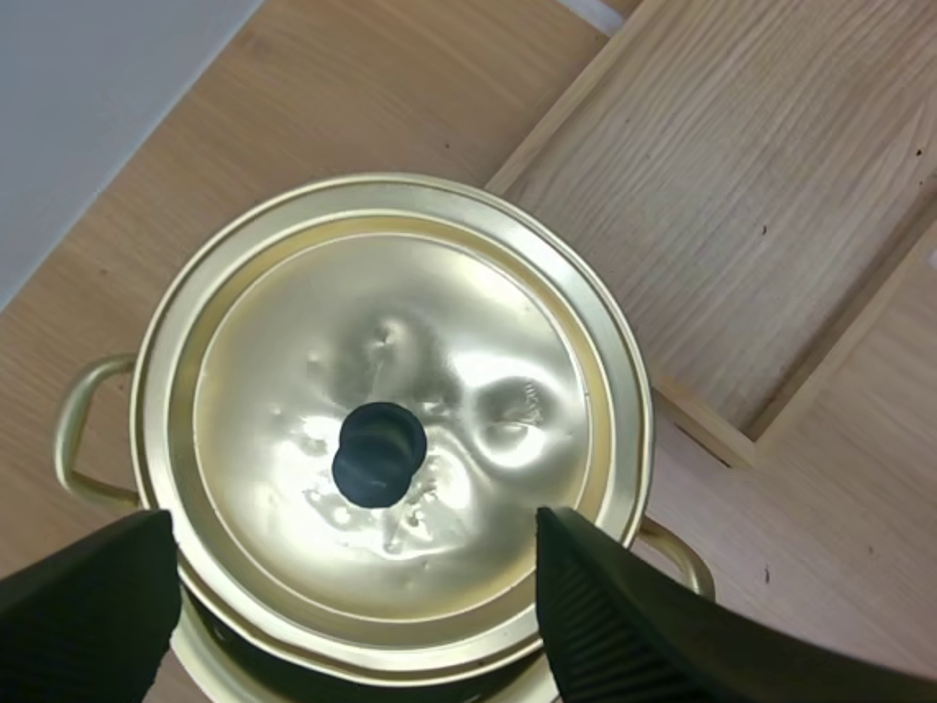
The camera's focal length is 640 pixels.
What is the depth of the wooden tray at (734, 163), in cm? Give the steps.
Actual size: about 15.4 cm
Edge pixels: (613, 41), (897, 281)
Apparent size = sqrt((897 - 613)^2 + (281 - 41)^2) = 372 px
Depth = focal length * actual size / apparent size = 640 * 15.4 / 372 = 26.5 cm
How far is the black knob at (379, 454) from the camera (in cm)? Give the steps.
Actual size: about 3.1 cm
Edge pixels: (366, 506), (392, 404)
Apparent size = sqrt((392 - 366)^2 + (506 - 404)^2) = 105 px
Depth = focal length * actual size / apparent size = 640 * 3.1 / 105 = 18.9 cm
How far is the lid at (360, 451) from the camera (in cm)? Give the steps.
Actual size: about 15.9 cm
Edge pixels: (219, 598), (561, 245)
Apparent size = sqrt((561 - 219)^2 + (598 - 245)^2) = 492 px
Depth = focal length * actual size / apparent size = 640 * 15.9 / 492 = 20.7 cm
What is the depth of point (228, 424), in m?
0.212
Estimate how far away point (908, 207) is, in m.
0.274
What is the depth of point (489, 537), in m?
0.207
